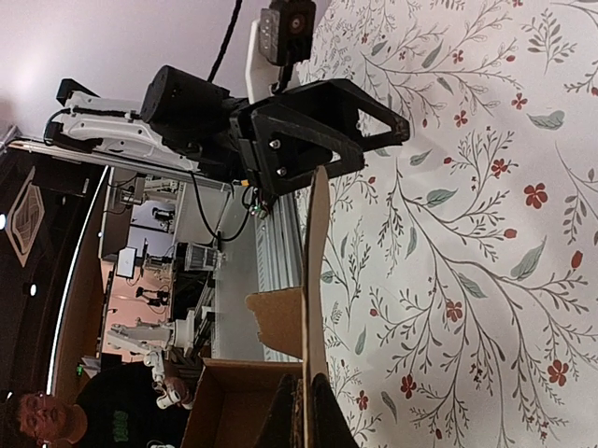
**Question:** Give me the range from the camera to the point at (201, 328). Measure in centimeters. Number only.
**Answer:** 95.0

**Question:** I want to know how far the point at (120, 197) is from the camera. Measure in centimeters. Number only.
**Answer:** 98.3

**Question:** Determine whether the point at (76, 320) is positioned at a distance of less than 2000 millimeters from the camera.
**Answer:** no

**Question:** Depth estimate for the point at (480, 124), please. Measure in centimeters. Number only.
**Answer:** 20.3

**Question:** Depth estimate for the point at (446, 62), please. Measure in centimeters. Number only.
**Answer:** 24.1

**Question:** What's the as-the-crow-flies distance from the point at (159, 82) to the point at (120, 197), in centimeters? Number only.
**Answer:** 89.4

